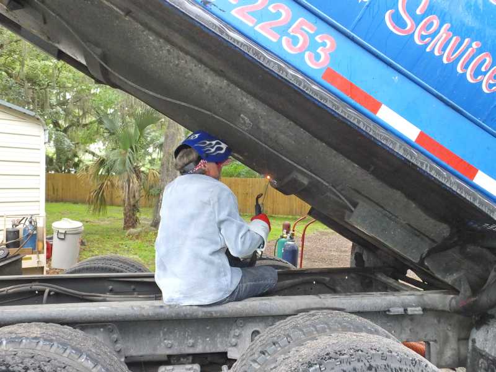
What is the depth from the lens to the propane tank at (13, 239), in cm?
745.3
